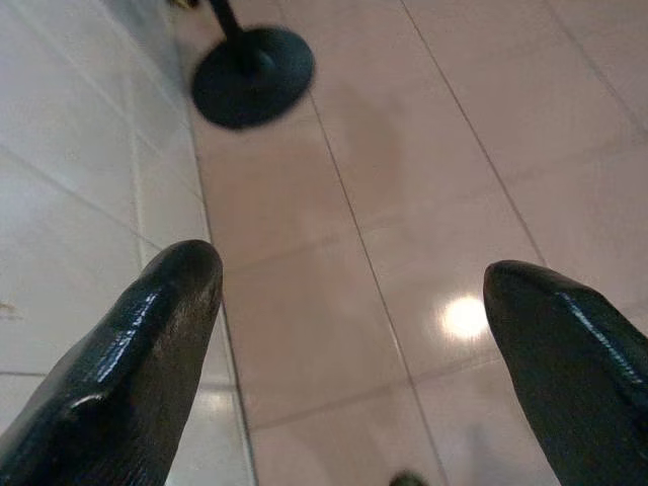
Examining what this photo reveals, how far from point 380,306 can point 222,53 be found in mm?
673

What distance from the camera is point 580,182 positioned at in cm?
77.5

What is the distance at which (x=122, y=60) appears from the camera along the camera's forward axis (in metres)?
0.647

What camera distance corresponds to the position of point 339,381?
700mm

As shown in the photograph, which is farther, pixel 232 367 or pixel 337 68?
pixel 337 68

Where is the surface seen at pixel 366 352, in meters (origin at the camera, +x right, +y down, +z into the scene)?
(0.066, 0.189, 0.711)

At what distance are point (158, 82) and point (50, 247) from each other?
52.7cm

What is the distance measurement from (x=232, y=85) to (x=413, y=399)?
2.408ft

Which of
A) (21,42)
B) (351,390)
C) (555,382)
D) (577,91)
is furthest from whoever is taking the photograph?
(577,91)

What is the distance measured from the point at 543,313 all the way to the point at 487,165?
0.794 meters

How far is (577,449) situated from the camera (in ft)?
0.223

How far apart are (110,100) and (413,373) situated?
612mm

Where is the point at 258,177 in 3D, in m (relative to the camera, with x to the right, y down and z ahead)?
(-0.142, -0.133, 0.859)

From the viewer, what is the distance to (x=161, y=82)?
0.799 metres

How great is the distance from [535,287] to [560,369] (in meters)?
0.015

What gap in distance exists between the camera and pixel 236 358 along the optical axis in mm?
742

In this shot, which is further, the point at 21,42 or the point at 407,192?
the point at 407,192

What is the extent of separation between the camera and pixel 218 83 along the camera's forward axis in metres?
0.916

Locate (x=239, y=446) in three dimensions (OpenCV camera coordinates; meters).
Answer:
(-0.133, 0.309, 0.628)

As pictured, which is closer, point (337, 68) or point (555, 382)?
point (555, 382)

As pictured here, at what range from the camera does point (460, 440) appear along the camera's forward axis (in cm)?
64.0

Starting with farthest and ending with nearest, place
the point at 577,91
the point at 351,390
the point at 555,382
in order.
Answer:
the point at 577,91 > the point at 351,390 > the point at 555,382

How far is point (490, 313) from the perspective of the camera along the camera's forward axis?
101 mm
